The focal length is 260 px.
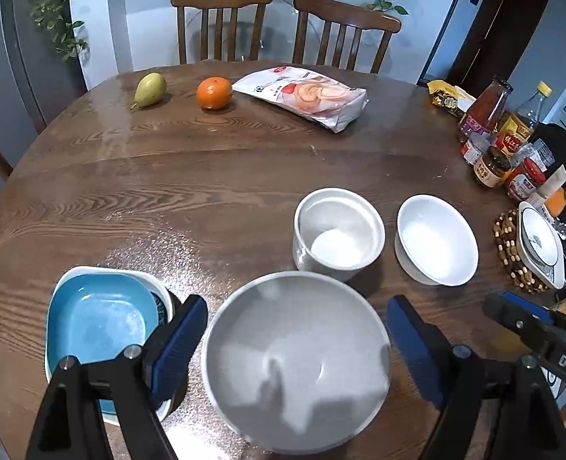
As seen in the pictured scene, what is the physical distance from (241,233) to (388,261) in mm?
170

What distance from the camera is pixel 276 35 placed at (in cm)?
107.8

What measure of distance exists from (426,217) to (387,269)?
0.293ft

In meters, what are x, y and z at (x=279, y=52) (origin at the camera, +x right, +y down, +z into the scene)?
(-0.033, -0.955, 1.167)

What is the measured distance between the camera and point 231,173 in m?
0.326

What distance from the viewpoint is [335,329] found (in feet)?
0.705

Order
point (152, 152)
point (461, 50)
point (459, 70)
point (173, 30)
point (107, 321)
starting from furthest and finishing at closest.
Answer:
point (459, 70), point (461, 50), point (173, 30), point (152, 152), point (107, 321)

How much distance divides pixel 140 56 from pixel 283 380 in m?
1.589

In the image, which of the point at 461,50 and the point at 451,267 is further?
the point at 461,50

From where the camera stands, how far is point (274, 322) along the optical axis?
0.219m

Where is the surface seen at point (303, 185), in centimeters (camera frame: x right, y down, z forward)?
(2.5, -5.7, 32.8)

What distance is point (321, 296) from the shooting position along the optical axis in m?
0.209

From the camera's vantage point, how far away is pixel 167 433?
0.163 metres

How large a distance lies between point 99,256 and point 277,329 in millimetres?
215

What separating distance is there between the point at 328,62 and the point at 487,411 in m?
1.231

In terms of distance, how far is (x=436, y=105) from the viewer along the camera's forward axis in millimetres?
535

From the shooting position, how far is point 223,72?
477mm

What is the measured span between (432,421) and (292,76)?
22.66 inches

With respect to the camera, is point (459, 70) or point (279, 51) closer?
point (279, 51)

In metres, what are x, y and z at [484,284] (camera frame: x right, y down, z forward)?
(0.280, 0.077, 0.278)

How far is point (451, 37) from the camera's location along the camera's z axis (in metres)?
1.982

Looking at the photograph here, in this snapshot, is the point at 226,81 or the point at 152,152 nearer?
the point at 152,152

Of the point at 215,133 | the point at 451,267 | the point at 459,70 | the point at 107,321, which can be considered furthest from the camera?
the point at 459,70
